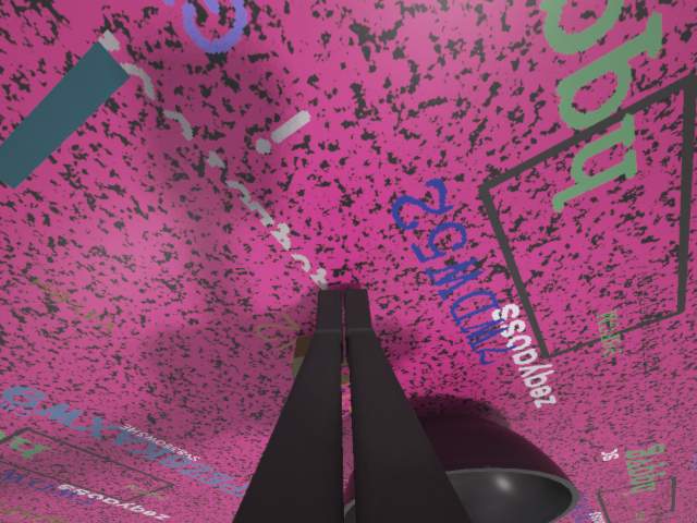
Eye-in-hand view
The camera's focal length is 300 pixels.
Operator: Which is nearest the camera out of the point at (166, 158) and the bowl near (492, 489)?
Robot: Looks like the point at (166, 158).
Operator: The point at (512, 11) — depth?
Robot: Its depth is about 6.6cm.
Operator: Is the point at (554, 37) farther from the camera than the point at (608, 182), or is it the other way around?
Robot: That's the point at (608, 182).
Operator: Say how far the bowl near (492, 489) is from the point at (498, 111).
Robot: That's roughly 20.8cm.
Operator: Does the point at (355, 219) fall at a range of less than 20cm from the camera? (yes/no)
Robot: yes
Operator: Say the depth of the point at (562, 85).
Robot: The depth is 7.4cm.
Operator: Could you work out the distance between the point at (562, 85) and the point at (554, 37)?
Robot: 1.1cm
